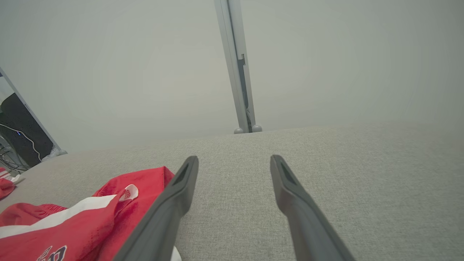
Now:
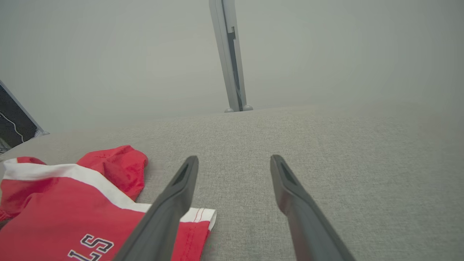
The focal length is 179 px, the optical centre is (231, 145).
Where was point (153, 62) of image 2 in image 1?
[167, 86]
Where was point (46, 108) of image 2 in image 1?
[64, 128]
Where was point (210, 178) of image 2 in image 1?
[226, 200]
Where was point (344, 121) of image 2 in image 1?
[354, 142]
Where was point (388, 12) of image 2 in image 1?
[390, 36]
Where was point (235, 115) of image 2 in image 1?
[246, 136]
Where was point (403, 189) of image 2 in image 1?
[415, 212]
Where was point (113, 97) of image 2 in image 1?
[128, 117]
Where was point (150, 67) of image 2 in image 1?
[165, 91]
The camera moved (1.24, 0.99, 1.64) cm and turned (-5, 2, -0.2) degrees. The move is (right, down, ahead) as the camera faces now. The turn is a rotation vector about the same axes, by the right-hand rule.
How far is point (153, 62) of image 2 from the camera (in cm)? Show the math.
Match in image 1: (167, 86)
Lens distortion: small
Corrected for the turn = (167, 86) rotated by (5, -2, 0.2) degrees = (158, 67)
Parallax in x = 158 - 153 = 5 px, too small to triangulate
Depth ≈ 62.5 cm
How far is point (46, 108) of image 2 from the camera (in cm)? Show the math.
Match in image 1: (64, 128)
Lens distortion: too large to triangulate
Depth ≈ 78.7 cm
